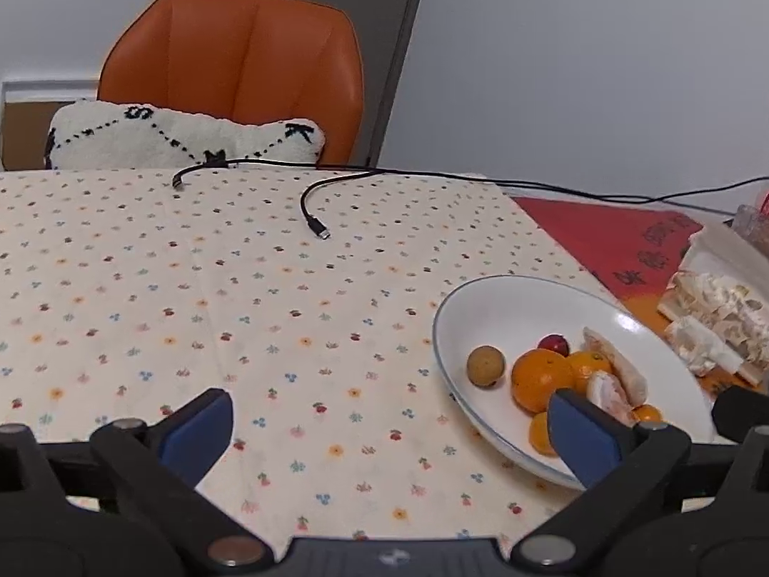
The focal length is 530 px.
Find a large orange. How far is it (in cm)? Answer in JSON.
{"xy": [538, 373], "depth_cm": 31.2}
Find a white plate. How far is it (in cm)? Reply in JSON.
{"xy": [506, 312], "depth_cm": 38.9}
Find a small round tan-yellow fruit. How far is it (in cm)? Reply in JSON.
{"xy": [487, 360], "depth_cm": 33.1}
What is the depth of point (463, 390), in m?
0.30
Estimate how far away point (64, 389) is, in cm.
25.0
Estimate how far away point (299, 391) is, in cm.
30.3
